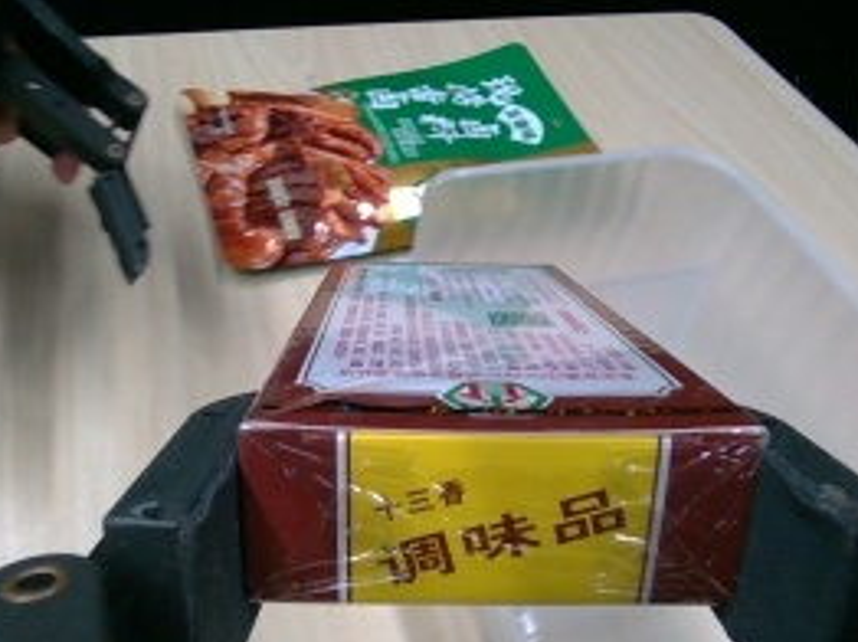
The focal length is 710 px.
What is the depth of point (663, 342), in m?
0.320
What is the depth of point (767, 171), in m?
0.447
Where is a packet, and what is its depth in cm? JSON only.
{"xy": [319, 158], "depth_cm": 39.0}
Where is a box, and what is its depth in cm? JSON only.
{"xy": [499, 460], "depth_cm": 7.7}
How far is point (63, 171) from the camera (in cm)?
28.6
